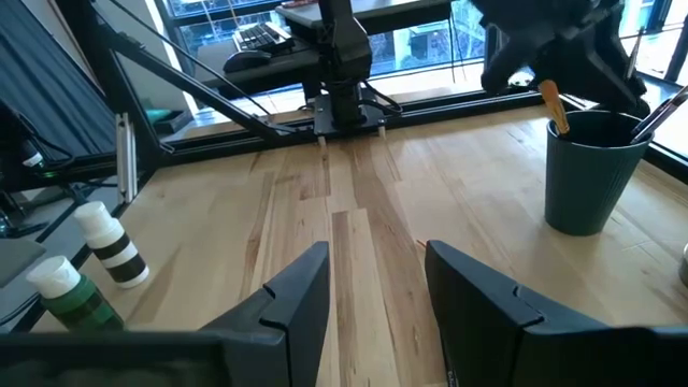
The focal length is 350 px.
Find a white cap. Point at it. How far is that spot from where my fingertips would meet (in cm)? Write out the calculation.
Where the fingertips would meet: at (384, 252), depth ≈ 10.9 cm
White cap: at (54, 275), depth ≈ 26.5 cm
Forward = object depth - fingertip depth = 26.5 - 10.9 = 15.6 cm
Right of the fingertips ≈ -24.0 cm
Down from the fingertips ≈ 4.5 cm
Total distance = √(forward² + right² + down²) = √(15.6² + (-24.0)² + 4.5²) = 29.0 cm
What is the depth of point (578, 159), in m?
0.301
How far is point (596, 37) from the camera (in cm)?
29.2
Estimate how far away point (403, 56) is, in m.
3.521
